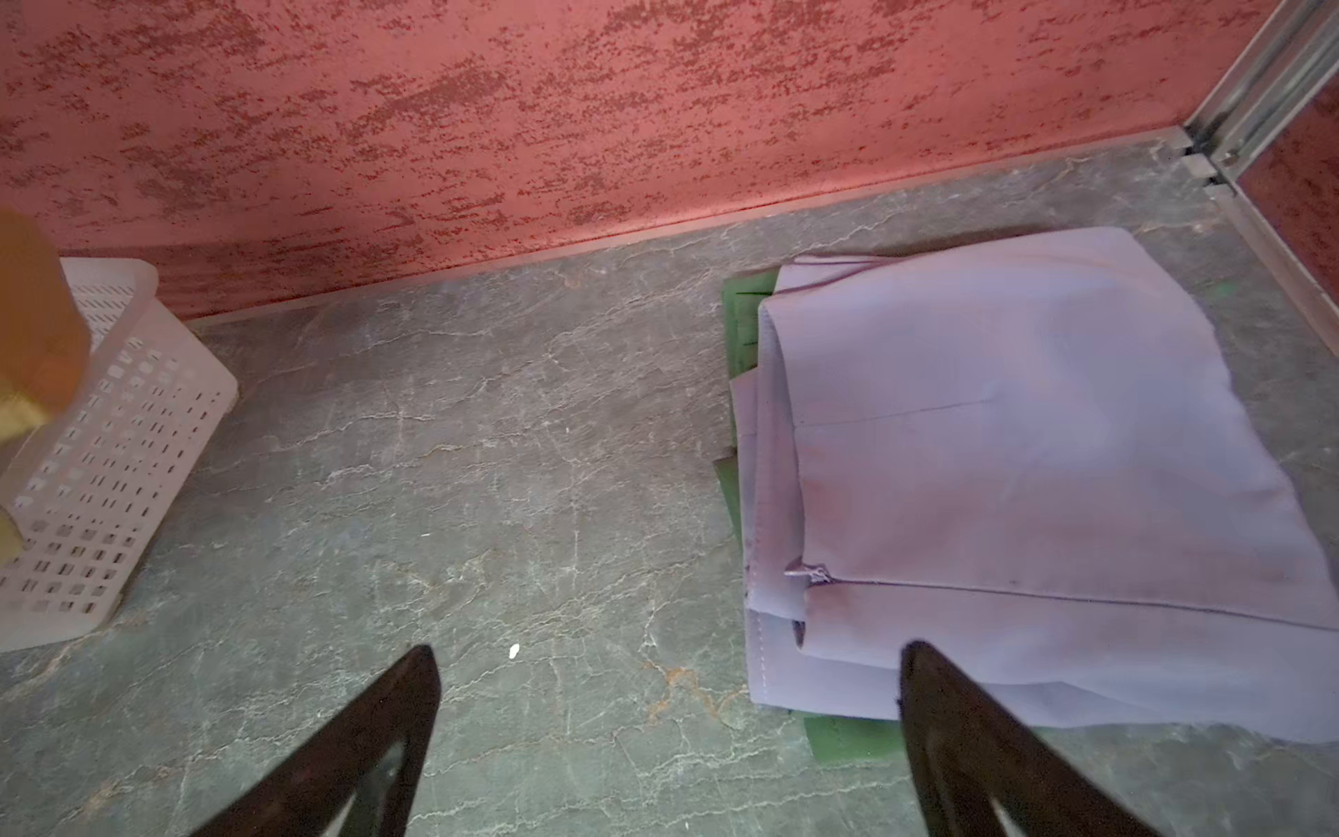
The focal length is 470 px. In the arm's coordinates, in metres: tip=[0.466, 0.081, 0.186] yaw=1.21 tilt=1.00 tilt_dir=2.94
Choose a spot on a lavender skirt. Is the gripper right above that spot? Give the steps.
Lavender skirt: pixel (1015, 450)
Spot straight below the gripper: (742, 689)
Gap right in the image ~ 0.130 m
Gap up in the image ~ 0.088 m
Image right, in the arm's axes = (cos(yaw), sin(yaw)) = (cos(1.21), sin(1.21)) = (0.353, 0.936)
Image up, in the arm's axes = (-sin(yaw), cos(yaw)) = (-0.936, 0.353)
Move = gap right * image right + gap up * image up = 0.130 * (0.353, 0.936) + 0.088 * (-0.936, 0.353) = (-0.036, 0.153) m
New position = tip + move = (0.466, 0.081) + (-0.036, 0.153) = (0.430, 0.234) m
Distance to move = sqrt((-0.036)**2 + 0.153**2) = 0.157 m
Lined up (within 0.02 m)? 0.157 >= 0.02, so no
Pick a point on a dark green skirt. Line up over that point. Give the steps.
Dark green skirt: pixel (847, 739)
Spot straight below the gripper: (742, 689)
Gap right in the image ~ 0.046 m
Gap up in the image ~ -0.018 m
Image right, in the arm's axes = (cos(yaw), sin(yaw)) = (cos(1.21), sin(1.21)) = (0.353, 0.936)
Image up, in the arm's axes = (-sin(yaw), cos(yaw)) = (-0.936, 0.353)
Move = gap right * image right + gap up * image up = 0.046 * (0.353, 0.936) + (-0.018) * (-0.936, 0.353) = (0.033, 0.037) m
New position = tip + move = (0.466, 0.081) + (0.033, 0.037) = (0.499, 0.118) m
Distance to move = sqrt(0.033**2 + 0.037**2) = 0.050 m
Lined up already (within 0.02 m)? 0.050 >= 0.02, so no
